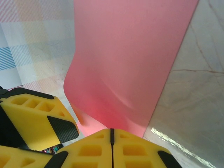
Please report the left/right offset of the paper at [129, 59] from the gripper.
Should be 11 mm to the right.
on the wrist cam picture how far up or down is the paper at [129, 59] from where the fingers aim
Roughly 47 mm up.
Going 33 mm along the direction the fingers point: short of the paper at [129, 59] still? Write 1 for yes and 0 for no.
0
